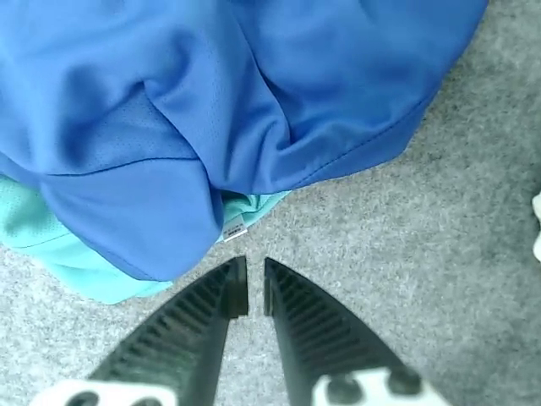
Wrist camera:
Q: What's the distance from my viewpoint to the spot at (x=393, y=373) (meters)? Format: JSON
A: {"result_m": 0.078}
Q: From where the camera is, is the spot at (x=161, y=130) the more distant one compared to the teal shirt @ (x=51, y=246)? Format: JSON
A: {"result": false}
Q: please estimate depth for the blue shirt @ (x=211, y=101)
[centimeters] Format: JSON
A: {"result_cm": 14.6}
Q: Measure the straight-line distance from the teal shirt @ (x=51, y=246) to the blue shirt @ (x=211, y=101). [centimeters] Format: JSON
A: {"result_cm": 10.8}
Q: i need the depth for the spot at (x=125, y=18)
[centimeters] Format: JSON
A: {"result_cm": 13.1}
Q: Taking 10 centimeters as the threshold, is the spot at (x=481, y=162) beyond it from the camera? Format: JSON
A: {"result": true}
